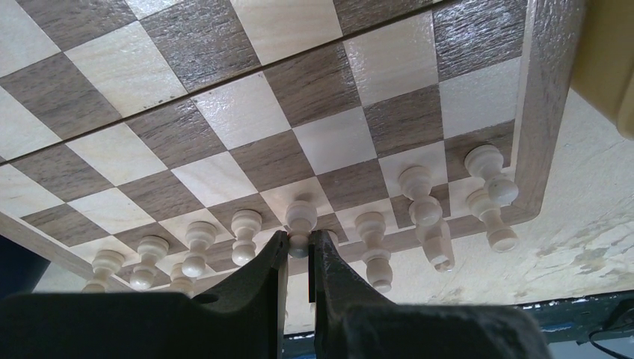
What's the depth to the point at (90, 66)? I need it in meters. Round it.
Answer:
0.11 m
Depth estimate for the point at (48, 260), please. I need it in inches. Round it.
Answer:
8 in
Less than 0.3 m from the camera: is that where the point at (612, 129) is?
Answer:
Yep
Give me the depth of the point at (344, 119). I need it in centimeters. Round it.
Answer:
13 cm
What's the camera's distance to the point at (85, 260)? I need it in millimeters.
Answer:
196 mm
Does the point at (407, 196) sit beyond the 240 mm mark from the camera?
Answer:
Nope
